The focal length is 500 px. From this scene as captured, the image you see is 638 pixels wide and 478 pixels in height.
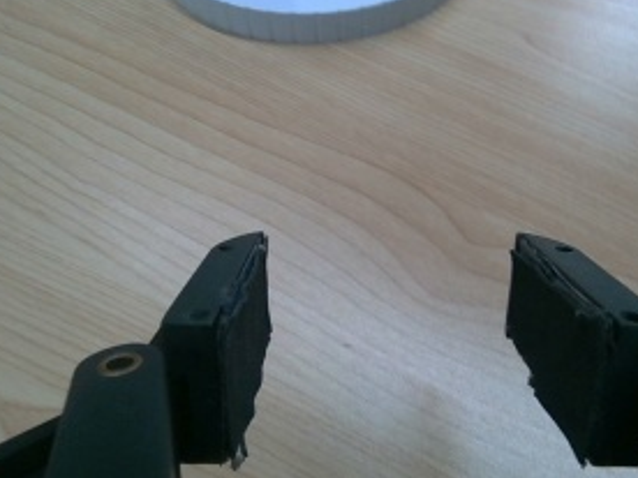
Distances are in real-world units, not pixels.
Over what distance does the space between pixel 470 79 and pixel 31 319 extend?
19.0 cm

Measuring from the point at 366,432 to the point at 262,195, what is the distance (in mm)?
91

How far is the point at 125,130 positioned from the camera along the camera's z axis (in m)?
0.208

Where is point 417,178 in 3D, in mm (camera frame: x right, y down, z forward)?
(37, -23, 187)

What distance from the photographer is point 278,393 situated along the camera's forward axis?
153 millimetres

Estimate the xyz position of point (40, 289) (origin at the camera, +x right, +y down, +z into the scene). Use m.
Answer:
(-0.095, 0.017, 0.176)

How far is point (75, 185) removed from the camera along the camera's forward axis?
0.196 m

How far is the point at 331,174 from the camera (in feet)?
0.626

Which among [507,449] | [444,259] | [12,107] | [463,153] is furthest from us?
[12,107]

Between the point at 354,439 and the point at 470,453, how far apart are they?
0.110 ft

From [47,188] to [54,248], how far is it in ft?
0.090

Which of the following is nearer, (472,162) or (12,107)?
(472,162)

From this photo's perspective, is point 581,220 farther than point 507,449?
Yes

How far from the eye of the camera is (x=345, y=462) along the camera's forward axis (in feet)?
0.469

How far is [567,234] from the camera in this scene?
6.80 inches

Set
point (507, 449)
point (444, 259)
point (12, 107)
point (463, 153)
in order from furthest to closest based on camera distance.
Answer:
point (12, 107)
point (463, 153)
point (444, 259)
point (507, 449)

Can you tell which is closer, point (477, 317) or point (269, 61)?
point (477, 317)

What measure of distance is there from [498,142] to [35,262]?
0.578ft

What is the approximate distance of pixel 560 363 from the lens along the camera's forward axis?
78 mm

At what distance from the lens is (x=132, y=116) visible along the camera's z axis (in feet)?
0.693

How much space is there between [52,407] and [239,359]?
0.357ft

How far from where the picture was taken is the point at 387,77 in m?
0.213

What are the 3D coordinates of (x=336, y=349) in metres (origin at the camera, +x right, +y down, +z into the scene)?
(0.006, 0.035, 0.159)
